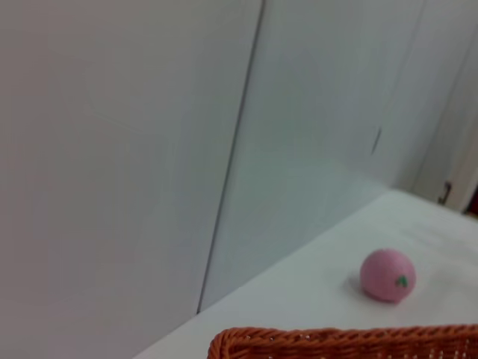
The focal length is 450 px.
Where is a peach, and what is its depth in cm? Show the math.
Pixel: (388, 276)
Edge pixels: (379, 300), (396, 251)
Span in the image = sqrt((396 - 379)**2 + (300 - 251)**2) = 52 px
Physical span ~ 6.6 cm
Distance = focal length * physical span / span in the image = 450 * 6.6 / 52 = 57.1 cm
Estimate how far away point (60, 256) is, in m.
0.305
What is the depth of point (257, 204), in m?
0.497
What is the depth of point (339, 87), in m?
0.537
